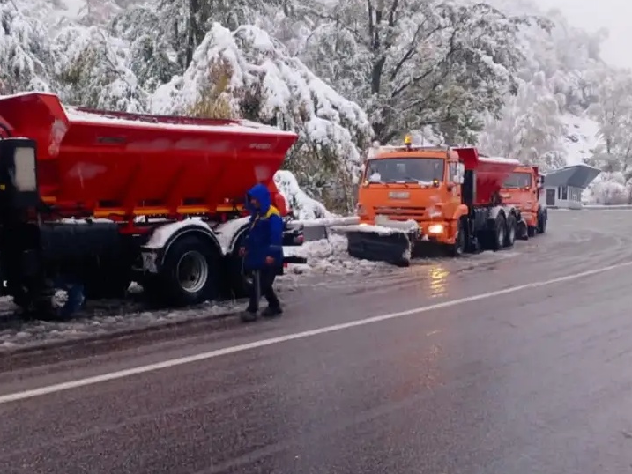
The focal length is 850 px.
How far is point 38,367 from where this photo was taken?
730cm

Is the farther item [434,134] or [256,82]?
[434,134]

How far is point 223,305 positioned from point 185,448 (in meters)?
6.62

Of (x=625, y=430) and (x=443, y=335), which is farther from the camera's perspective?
(x=443, y=335)

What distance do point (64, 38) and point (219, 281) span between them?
12.3m

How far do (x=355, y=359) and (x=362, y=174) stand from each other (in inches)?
498

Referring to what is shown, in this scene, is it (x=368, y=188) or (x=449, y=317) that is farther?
(x=368, y=188)

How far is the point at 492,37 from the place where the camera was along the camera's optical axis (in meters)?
31.2

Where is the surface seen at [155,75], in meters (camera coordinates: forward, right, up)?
(25.33, -4.83, 4.88)

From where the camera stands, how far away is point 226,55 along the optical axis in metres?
19.4

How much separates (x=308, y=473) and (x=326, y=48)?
90.1 ft

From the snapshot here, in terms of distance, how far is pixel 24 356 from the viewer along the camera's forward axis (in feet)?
25.7

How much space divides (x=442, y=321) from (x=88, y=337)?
13.4 ft

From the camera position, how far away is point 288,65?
2147 cm

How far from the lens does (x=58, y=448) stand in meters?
5.03

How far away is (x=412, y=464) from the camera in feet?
16.2

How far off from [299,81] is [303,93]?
0.43 m

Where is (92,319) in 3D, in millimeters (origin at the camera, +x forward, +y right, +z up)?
(10338, -2760, -1020)

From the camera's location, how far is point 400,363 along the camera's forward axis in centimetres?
766

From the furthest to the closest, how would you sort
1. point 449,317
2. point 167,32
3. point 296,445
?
point 167,32, point 449,317, point 296,445

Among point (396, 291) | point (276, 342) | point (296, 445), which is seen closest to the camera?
point (296, 445)

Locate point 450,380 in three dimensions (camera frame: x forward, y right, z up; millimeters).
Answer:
(7039, 1104, -1177)

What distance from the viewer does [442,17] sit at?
31610 millimetres
